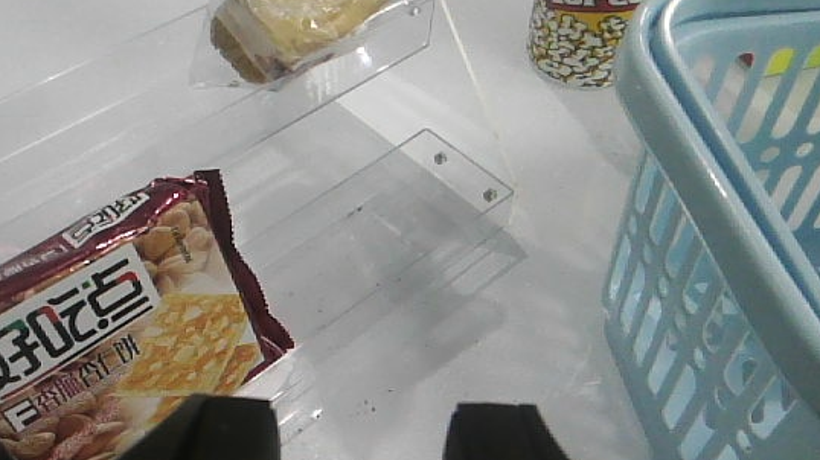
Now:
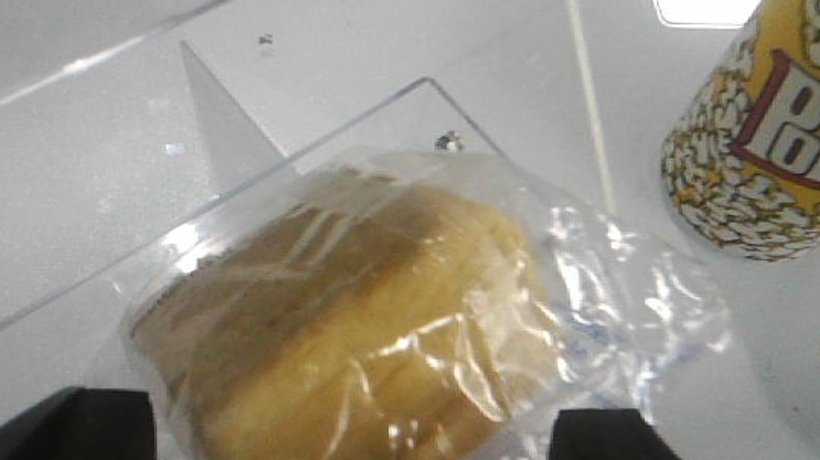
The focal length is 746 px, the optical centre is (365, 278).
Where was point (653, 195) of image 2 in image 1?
[528, 67]
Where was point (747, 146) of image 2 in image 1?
[553, 0]
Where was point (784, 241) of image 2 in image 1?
[596, 63]
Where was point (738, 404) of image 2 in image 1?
[579, 156]
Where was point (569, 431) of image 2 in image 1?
on the gripper
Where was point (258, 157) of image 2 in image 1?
hidden
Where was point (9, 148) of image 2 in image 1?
[126, 73]
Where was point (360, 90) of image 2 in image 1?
hidden
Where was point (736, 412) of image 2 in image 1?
[579, 160]
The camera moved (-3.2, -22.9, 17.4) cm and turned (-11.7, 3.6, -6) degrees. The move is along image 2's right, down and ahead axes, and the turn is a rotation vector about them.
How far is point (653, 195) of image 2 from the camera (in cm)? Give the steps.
Match in image 1: (528, 67)
Lens distortion: small
With the camera's turn undone = (528, 67) rotated by (11.7, -3.6, 6) degrees = (521, -88)
Disparity in y = -88 - 195 = -283 px
Pixels from centre = -88 - 278 = -366 px
Depth = (focal length * move down - pixels from centre * move ahead) / disparity = (746 * (-22.9) - (-366) * 17.4) / (-283) = (-17083.4 - (-6368.4)) / (-283) = -10715 / (-283) = 37.9 cm
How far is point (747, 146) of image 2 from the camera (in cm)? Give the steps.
Match in image 1: (553, 0)
Lens distortion: small
With the camera's turn undone = (553, 0) rotated by (11.7, -3.6, 6) degrees = (559, -162)
Disparity in y = -162 - 146 = -308 px
Pixels from centre = -162 - 278 = -440 px
Depth = (focal length * move down - pixels from centre * move ahead) / disparity = (746 * (-22.9) - (-440) * 17.4) / (-308) = (-17083.4 - (-7656)) / (-308) = -9427.4 / (-308) = 30.6 cm
